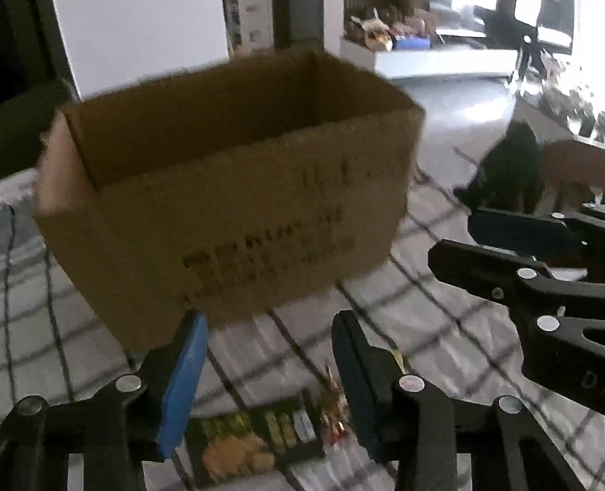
Camera-to-dark green packet at (253, 438) range? In centimeters, please.
19.1
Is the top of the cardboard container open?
Yes, its top is open.
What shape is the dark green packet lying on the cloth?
Rectangular
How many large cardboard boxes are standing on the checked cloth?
One
